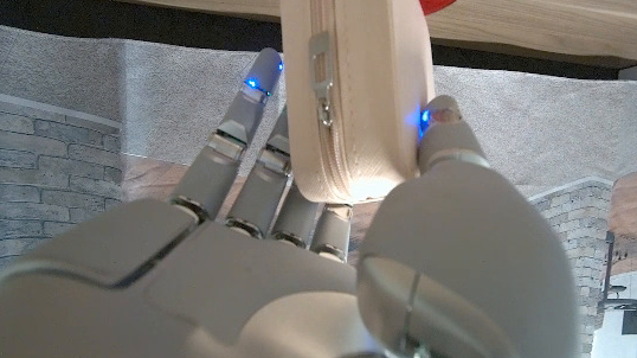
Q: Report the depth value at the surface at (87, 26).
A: Approximately 44.4cm
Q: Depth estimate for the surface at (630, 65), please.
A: Approximately 53.4cm
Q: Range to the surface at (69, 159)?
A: Approximately 43.2cm
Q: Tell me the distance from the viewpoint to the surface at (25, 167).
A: Approximately 42.6cm
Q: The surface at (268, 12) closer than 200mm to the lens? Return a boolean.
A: False
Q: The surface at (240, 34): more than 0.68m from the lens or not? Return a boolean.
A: False
